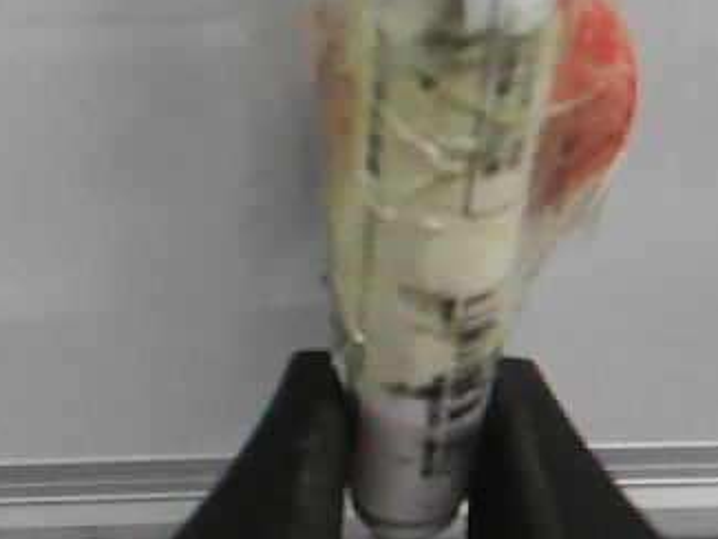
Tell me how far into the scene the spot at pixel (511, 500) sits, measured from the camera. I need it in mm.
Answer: 91mm
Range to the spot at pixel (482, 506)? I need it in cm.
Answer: 10.4cm
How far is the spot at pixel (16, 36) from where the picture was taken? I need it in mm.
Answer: 138mm
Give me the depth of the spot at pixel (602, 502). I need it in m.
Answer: 0.090m
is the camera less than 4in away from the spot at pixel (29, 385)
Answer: no
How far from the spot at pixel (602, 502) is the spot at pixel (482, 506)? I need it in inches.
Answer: 0.6in
